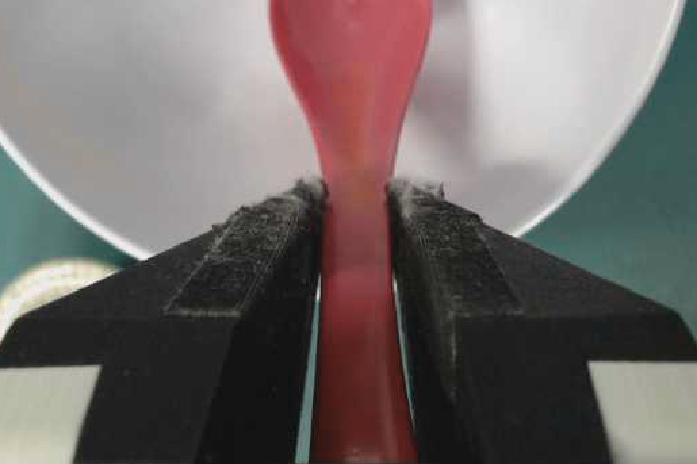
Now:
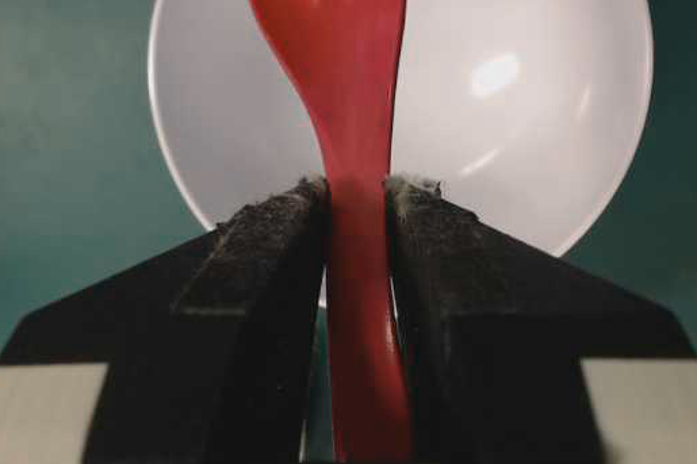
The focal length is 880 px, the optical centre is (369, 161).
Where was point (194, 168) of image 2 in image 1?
[4, 75]
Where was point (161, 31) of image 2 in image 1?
out of view
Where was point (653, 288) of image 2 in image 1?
[672, 191]
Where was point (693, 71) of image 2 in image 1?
out of view
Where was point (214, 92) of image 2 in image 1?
out of view
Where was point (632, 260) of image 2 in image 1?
[647, 155]
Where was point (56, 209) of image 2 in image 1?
out of view
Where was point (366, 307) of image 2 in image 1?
moved
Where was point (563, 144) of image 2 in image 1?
[562, 21]
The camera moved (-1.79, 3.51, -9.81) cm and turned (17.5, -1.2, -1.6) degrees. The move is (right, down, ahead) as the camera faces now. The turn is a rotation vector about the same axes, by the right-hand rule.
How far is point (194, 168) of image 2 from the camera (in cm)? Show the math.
Match in image 1: (4, 75)
Lens distortion: small
With the camera's turn undone = (4, 75) rotated by (-17.5, 1.2, 1.6) degrees = (19, 336)
Shift in x = 19 - 194 = -175 px
Pixels from centre = 19 - 369 = -350 px
Depth = (focal length * move right - pixels from centre * move ahead) / shift = (880 * (-1.79) - (-350) * (-9.81)) / (-175) = (-1575.2 - 3433.5) / (-175) = -5008.7 / (-175) = 28.6 cm
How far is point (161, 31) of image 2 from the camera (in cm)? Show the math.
Match in image 1: out of view, so can't triangulate
Depth ~ 28.4 cm
